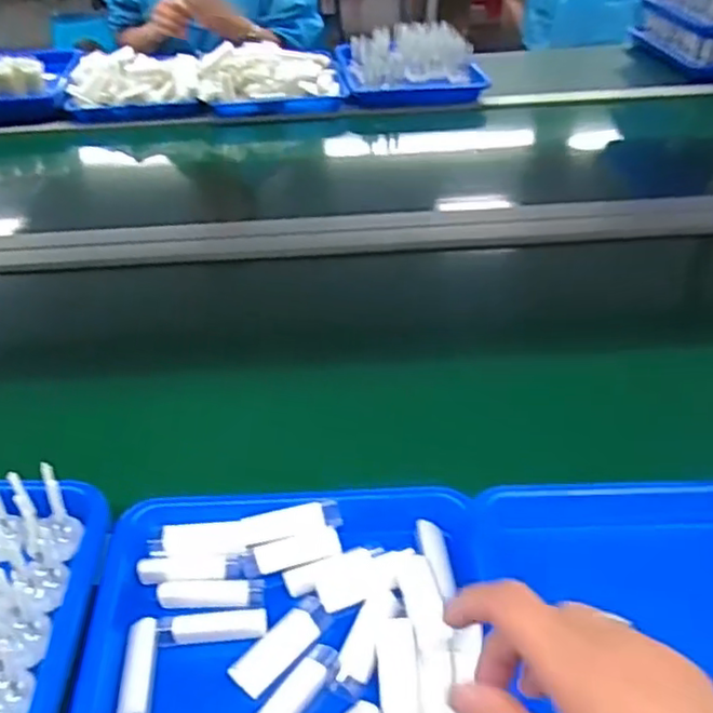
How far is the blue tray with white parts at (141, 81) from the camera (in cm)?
127.2
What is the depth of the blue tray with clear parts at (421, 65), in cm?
134.7
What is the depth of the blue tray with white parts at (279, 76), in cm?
128.3
